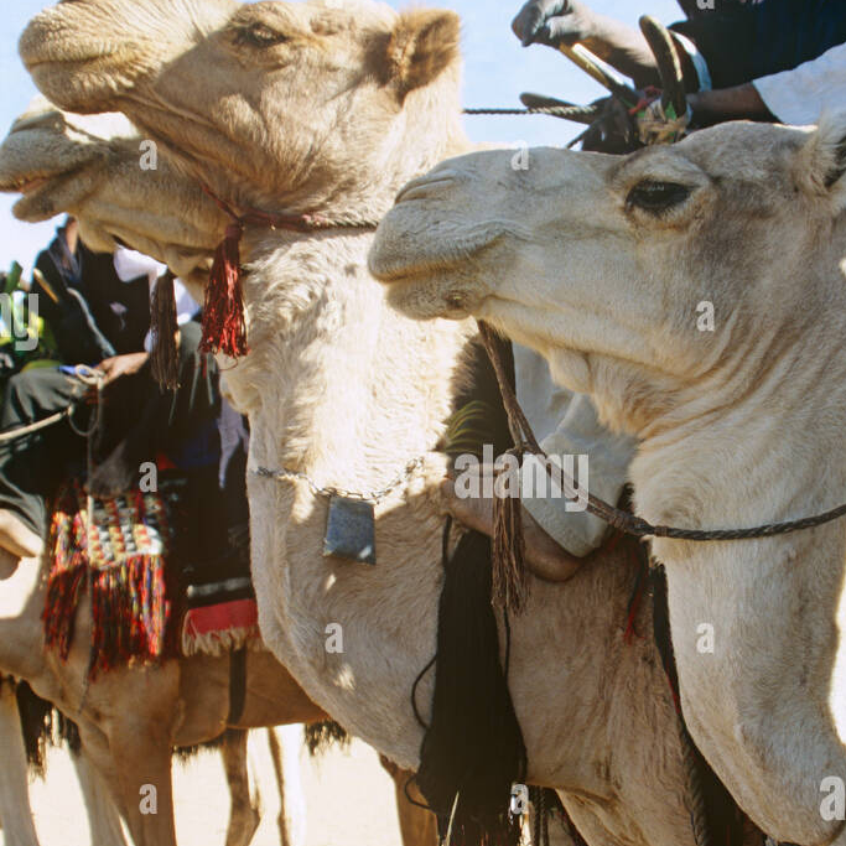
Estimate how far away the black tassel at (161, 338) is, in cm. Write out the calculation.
Opposite edges: (164, 271), (164, 391)
Actual span ≈ 36.0 cm
Apparent span = 391 - 271 = 120 px
Focal length ≈ 1300 px
Distance = focal length × actual span / apparent span = 1300 × 36.0 / 120 = 390.0 cm
